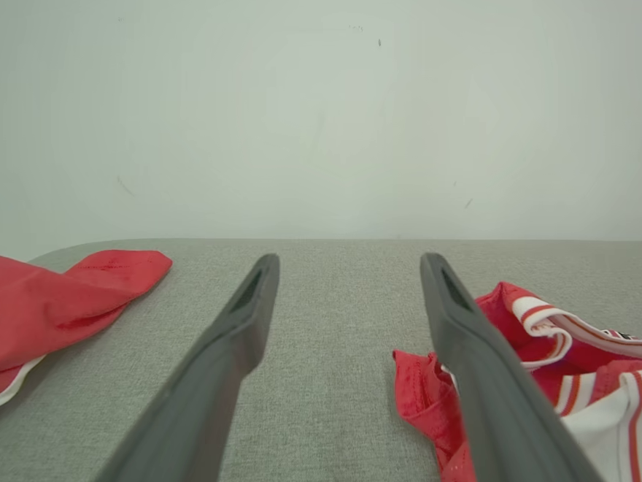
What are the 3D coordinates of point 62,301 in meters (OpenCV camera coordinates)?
(-0.181, 0.042, 0.255)

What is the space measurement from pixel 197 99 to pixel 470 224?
479 mm

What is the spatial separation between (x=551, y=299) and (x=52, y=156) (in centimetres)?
67.4

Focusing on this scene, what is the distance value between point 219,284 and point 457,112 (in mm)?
427

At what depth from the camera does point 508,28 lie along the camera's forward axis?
47.9 cm

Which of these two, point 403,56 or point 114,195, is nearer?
point 403,56

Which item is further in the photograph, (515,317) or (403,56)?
(403,56)

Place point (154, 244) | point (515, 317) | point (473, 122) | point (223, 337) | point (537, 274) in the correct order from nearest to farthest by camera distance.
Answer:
point (223, 337) → point (515, 317) → point (537, 274) → point (154, 244) → point (473, 122)

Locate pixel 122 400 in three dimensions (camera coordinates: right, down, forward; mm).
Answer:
(-123, 99, 226)

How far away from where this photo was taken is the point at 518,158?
55.8 cm

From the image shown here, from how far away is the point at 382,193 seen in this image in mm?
576

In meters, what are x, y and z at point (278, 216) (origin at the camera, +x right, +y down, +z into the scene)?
(-0.070, -0.040, 0.584)

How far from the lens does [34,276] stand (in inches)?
9.89

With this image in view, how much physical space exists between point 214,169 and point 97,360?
35.3cm

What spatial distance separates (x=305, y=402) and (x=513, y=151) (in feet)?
1.716

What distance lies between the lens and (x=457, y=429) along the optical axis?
0.186 m

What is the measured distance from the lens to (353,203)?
580 millimetres

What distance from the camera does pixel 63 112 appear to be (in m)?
0.510

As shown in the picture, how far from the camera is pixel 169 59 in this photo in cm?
48.7

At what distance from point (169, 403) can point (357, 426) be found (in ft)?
0.563

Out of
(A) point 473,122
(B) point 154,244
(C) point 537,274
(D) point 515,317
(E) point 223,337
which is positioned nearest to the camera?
(E) point 223,337

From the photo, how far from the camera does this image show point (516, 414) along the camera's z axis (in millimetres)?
59
